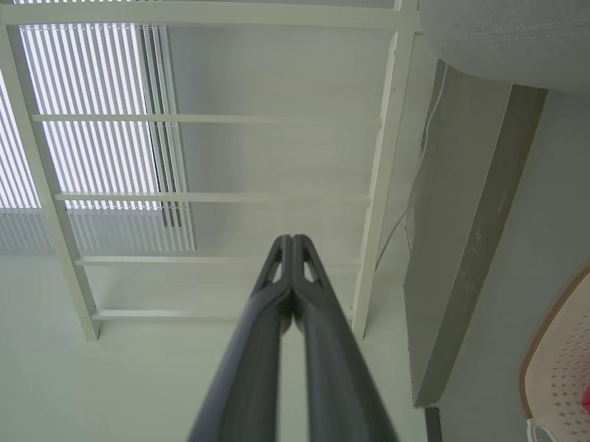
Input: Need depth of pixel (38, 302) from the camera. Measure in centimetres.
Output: around 95.4 cm
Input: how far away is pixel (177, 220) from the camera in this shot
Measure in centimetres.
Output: around 97.1 cm
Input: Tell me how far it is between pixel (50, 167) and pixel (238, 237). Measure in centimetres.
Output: around 57.5 cm
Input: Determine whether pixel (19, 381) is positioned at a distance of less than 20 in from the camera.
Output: nope
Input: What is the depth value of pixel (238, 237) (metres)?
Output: around 1.060 m
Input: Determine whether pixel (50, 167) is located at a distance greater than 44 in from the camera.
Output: nope
